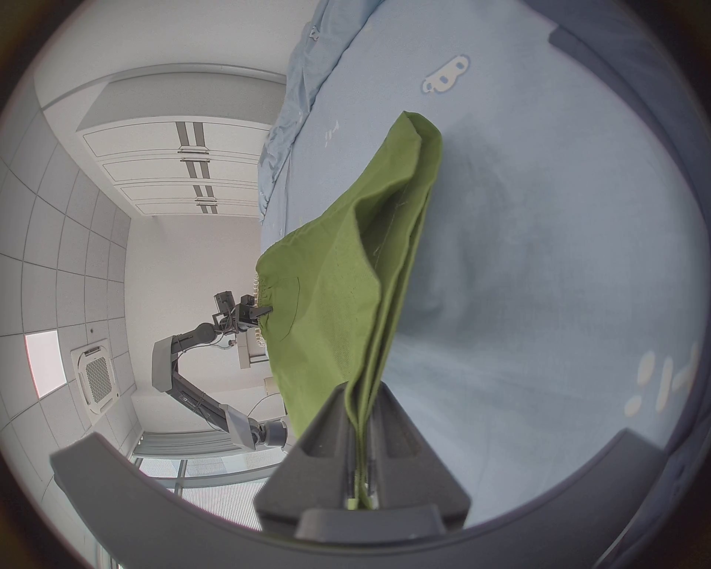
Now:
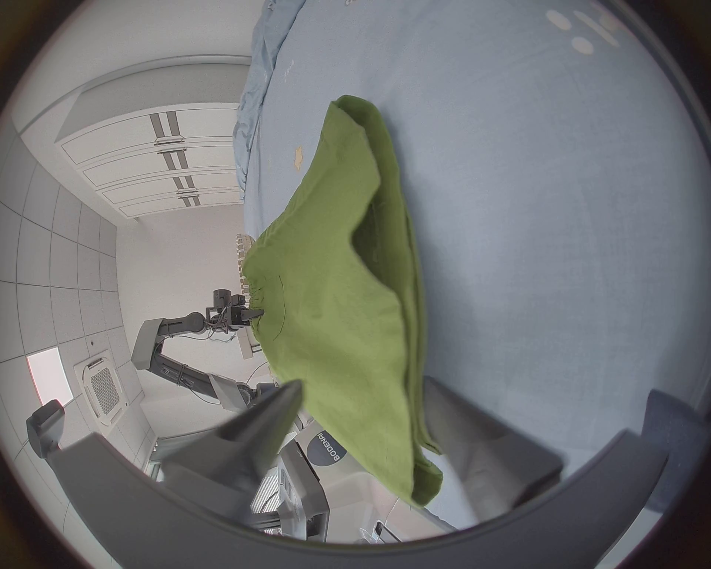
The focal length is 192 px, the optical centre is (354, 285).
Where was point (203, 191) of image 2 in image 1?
[221, 201]
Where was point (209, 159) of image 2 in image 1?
[232, 173]
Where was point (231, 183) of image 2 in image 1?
[250, 198]
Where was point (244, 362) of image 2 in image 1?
[240, 371]
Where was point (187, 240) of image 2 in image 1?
[200, 246]
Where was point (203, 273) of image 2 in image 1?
[211, 280]
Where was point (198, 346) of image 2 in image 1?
[197, 350]
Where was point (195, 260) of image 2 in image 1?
[205, 266]
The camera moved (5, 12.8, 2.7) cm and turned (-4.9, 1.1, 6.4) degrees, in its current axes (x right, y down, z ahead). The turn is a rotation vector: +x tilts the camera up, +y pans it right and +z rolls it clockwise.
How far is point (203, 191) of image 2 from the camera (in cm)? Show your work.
Match in image 1: (221, 201)
Lens distortion: too large to triangulate
Depth by eye ≈ 163.3 cm
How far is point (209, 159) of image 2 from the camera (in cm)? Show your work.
Match in image 1: (232, 173)
Lens distortion: too large to triangulate
Depth by eye ≈ 121.5 cm
